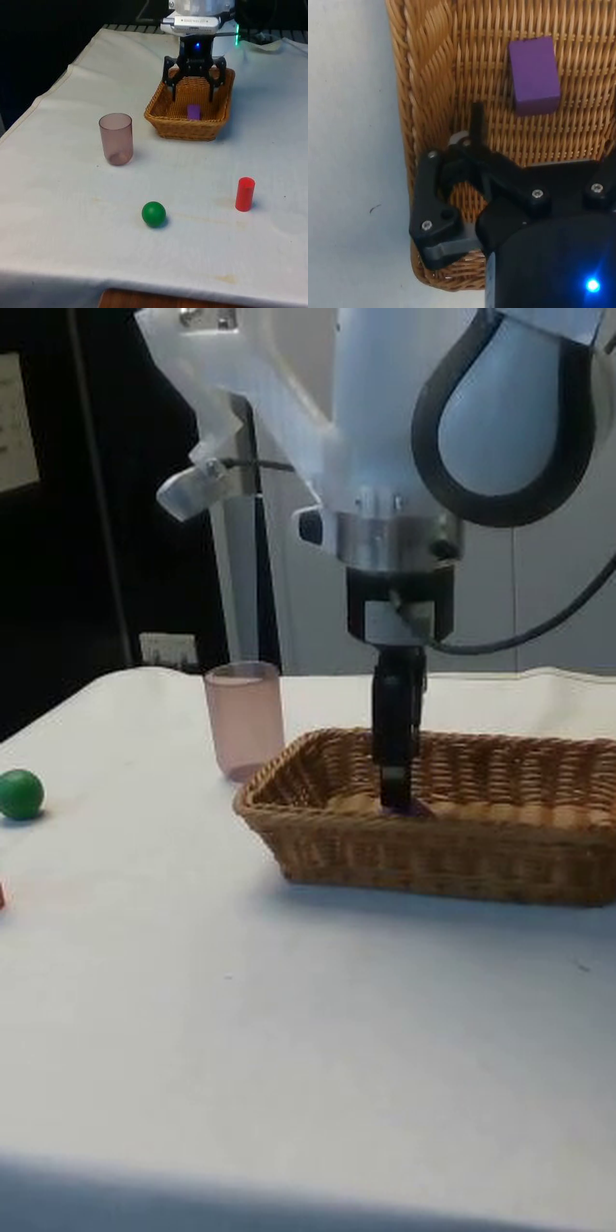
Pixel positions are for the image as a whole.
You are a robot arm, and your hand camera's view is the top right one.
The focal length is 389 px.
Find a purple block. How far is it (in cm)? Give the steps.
Position in the image: (533, 75)
Endpoints: (531, 39), (539, 114)
Size in pixels = sqrt((539 - 531)^2 + (114 - 39)^2) = 75 px
Real size ≈ 5.2 cm
Distance from the camera = focal length * real size / size in pixels = 389 * 5.2 / 75 = 27.0 cm
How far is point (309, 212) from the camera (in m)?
0.38
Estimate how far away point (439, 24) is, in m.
0.24
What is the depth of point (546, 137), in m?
0.32
